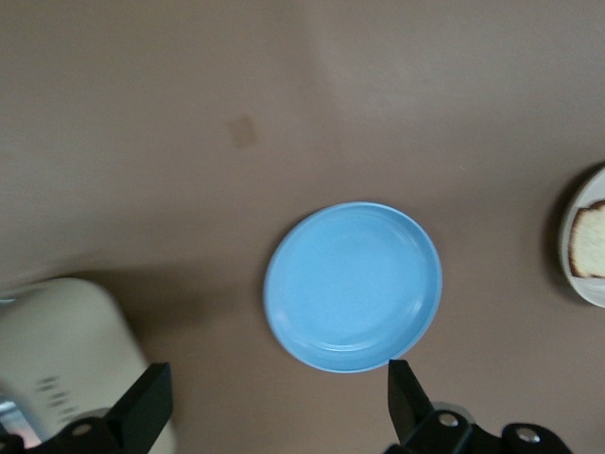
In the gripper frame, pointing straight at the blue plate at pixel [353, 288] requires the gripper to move down.
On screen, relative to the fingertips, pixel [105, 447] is lower.
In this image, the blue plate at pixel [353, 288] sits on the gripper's right.
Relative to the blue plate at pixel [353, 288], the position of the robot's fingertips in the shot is lower.
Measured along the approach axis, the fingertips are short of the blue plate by 255 mm.
